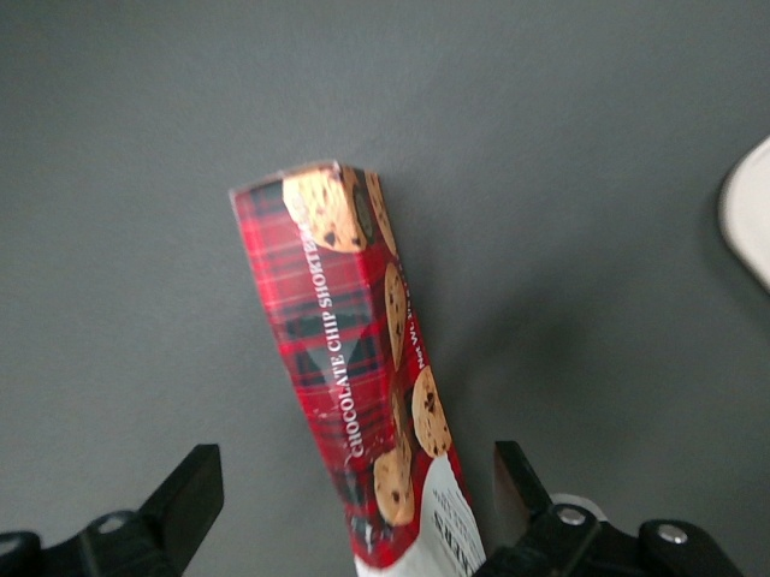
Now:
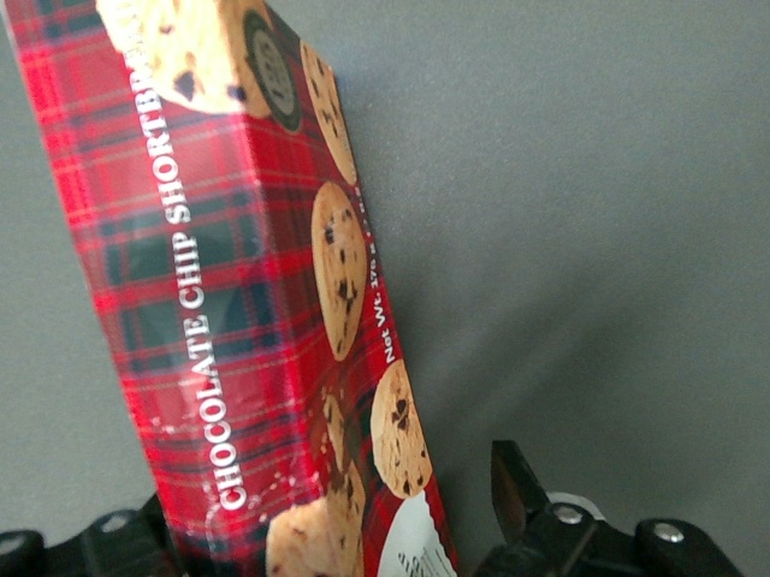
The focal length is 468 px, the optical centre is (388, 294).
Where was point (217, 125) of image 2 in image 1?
[346, 258]
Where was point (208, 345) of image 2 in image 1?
[344, 370]
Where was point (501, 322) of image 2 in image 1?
[494, 338]
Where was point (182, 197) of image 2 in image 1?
[327, 294]
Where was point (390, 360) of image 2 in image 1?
[421, 366]
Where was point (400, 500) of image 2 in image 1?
[431, 458]
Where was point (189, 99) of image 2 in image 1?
[332, 245]
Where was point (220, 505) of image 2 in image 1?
[352, 455]
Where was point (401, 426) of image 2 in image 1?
[430, 410]
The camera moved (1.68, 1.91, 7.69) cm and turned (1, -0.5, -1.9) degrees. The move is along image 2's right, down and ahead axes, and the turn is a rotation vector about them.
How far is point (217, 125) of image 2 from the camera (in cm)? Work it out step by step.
In image 1: (346, 258)
Lens distortion: small
Corrected for the turn = (346, 258) rotated by (-1, 0.5, 1.9) degrees = (351, 265)
Disparity in y = 265 - 125 = 140 px
Pixels from centre = 265 - 294 = -29 px
Depth = (focal length * move down - pixels from centre * move ahead) / disparity = (468 * 1.91 - (-29) * 7.69) / 140 = (893.88 - (-223.01)) / 140 = 1116.89 / 140 = 8.0 cm
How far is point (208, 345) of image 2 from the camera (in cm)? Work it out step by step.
In image 1: (344, 370)
Lens distortion: small
Corrected for the turn = (344, 370) rotated by (-1, 0.5, 1.9) degrees = (345, 377)
Disparity in x = 345 - 208 = 137 px
Pixels from centre = 345 - 388 = -43 px
Depth = (focal length * move right - pixels from centre * move ahead) / disparity = (468 * 1.68 - (-43) * 7.69) / 137 = (786.24 - (-330.67)) / 137 = 1116.91 / 137 = 8.2 cm
